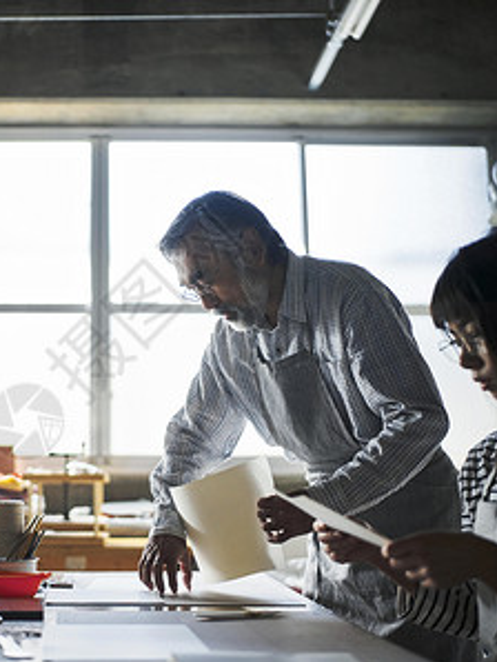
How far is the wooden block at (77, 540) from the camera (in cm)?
347.8
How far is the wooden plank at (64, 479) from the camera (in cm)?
354.9
